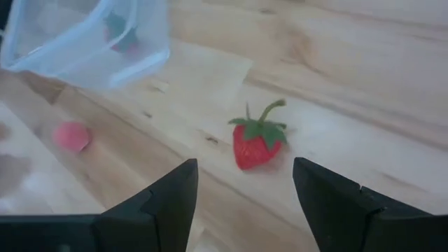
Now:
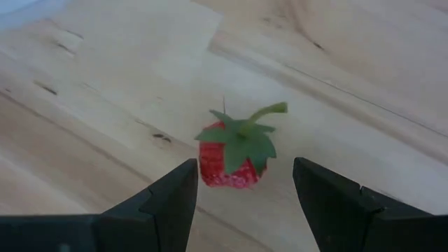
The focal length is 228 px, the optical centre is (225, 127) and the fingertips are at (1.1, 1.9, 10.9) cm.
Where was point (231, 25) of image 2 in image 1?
[258, 65]
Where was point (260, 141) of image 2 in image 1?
[272, 129]
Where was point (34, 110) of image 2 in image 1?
[137, 128]
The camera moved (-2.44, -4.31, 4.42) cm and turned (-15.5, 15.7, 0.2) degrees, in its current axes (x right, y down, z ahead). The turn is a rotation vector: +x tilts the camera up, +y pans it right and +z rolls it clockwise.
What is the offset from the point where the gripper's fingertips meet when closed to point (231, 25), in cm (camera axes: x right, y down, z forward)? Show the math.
Same point in image 1: (258, 65)
Lens distortion: small
Without the rotation = (258, 65) rotated by (15.5, -15.7, -0.2) degrees = (195, -9)
Shift in x = 195 − 231 = -36 px
Pixels from centre = 195 − 225 = -30 px
Depth = (focal length × move right − pixels from centre × move ahead) ÷ shift = (228 × (-2.44) − (-30) × 4.42) ÷ (-36) = (-556.32 − (-132.6)) ÷ (-36) = -423.72 ÷ (-36) = 11.8 cm
Right of the camera = (x − centre x) × depth ÷ focal length = (231 − 225) × 11.8 ÷ 228 = 0.3 cm
Down from the camera = (y − centre y) × depth ÷ focal length = (25 − 127) × 11.8 ÷ 228 = -5.3 cm
From the fingertips = (right, down, depth) − fingertips = (0.3, -5.3, 11.8) − (1.1, 1.9, 10.9) = (-0.8, -7.2, 0.9) cm
Would the fingertips close on that exact spot? no
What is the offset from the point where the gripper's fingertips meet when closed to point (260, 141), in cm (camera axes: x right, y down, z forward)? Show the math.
Same point in image 1: (272, 129)
Lens distortion: small
Without the rotation = (272, 129) rotated by (15.5, -15.7, -0.2) degrees = (209, 66)
Shift in y = 66 − 141 = -75 px
Pixels from centre = 66 − 127 = -61 px
Depth = (focal length × move down − pixels from centre × move ahead) ÷ shift = (228 × (-4.31) − (-61) × 4.42) ÷ (-75) = (-982.68 − (-269.62)) ÷ (-75) = -713.06 ÷ (-75) = 9.5 cm
Right of the camera = (x − centre x) × depth ÷ focal length = (260 − 225) × 9.5 ÷ 228 = 1.5 cm
Down from the camera = (y − centre y) × depth ÷ focal length = (141 − 127) × 9.5 ÷ 228 = 0.6 cm
From the fingertips = (right, down, depth) − fingertips = (1.5, 0.6, 9.5) − (1.1, 1.9, 10.9) = (0.4, -1.3, -1.4) cm
Would the fingertips close on that exact spot? maybe
